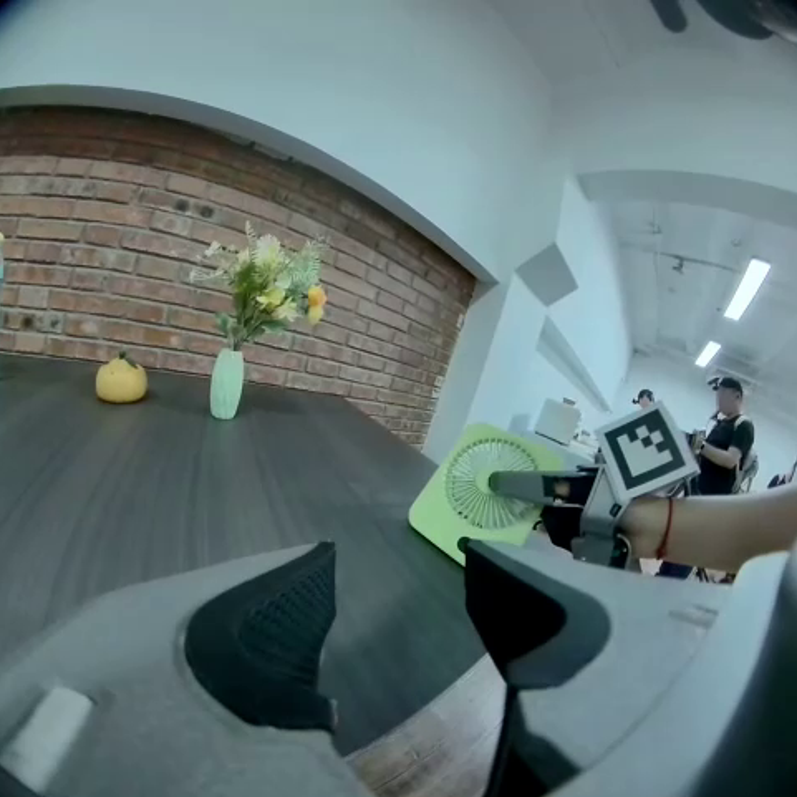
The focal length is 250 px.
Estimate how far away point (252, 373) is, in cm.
67.9
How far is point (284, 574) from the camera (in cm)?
6.2
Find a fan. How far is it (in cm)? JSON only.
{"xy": [456, 504], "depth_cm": 28.4}
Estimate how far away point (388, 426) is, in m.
1.085
